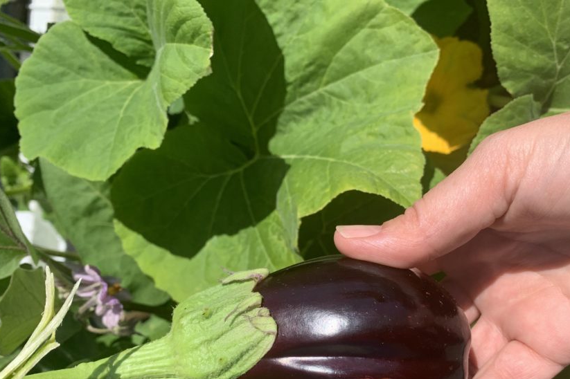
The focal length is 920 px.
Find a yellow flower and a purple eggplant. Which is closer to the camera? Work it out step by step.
Yellow flower: at (453, 97), depth ≈ 56.8 cm
Purple eggplant: at (356, 350), depth ≈ 37.7 cm
Compare the depths: 37.7 < 56.8
Closer: purple eggplant
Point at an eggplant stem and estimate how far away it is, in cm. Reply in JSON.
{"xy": [99, 375], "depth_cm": 36.8}
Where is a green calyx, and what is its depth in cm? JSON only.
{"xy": [170, 358], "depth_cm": 37.9}
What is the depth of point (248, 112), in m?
0.492
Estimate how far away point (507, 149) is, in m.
0.399
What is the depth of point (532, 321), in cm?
48.1
